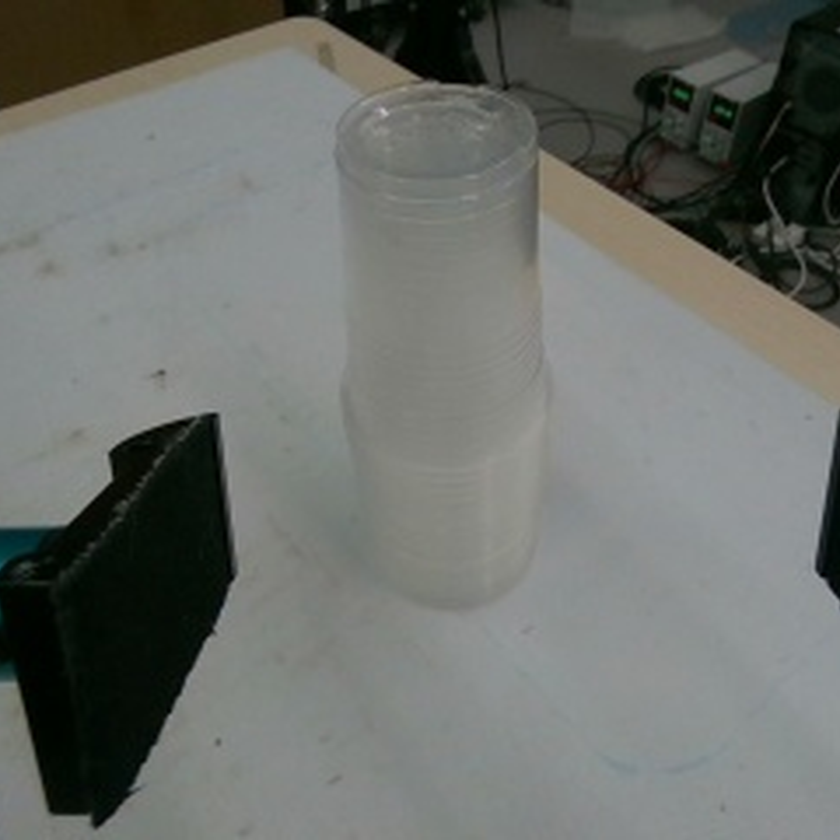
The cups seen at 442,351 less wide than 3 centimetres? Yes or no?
no
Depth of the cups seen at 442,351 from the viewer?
~8.0 inches
